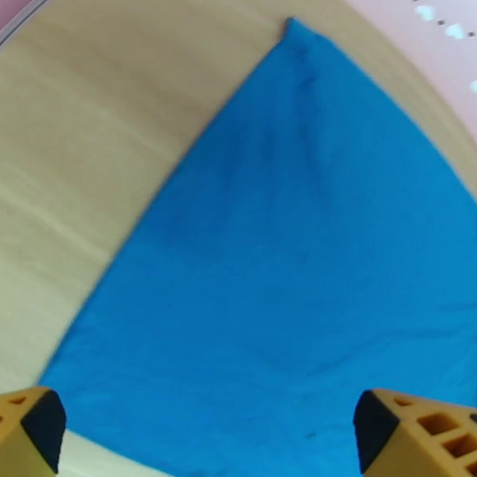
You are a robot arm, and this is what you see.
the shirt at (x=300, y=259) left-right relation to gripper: right
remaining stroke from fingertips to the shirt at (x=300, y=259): 20 cm
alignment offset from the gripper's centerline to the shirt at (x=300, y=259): 8 cm to the right, 6 cm down
